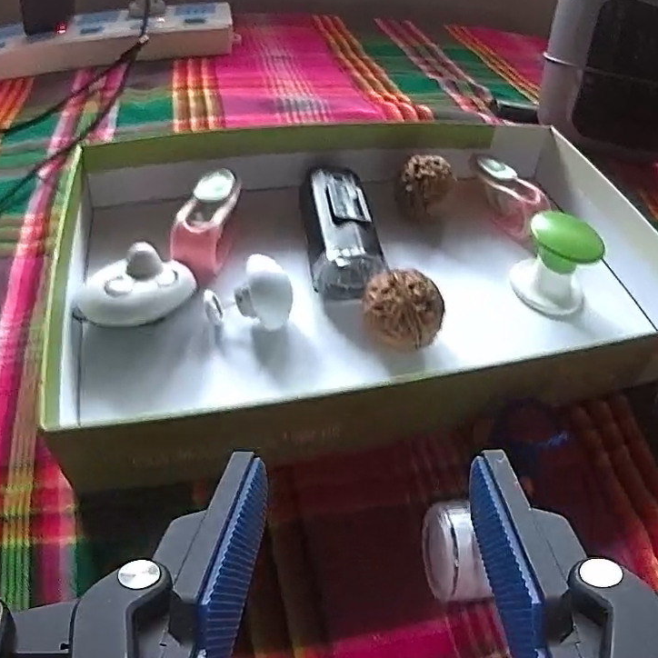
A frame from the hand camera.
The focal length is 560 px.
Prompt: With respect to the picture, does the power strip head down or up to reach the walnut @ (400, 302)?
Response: down

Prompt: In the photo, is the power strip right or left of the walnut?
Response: left

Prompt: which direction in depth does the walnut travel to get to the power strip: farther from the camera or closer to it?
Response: farther

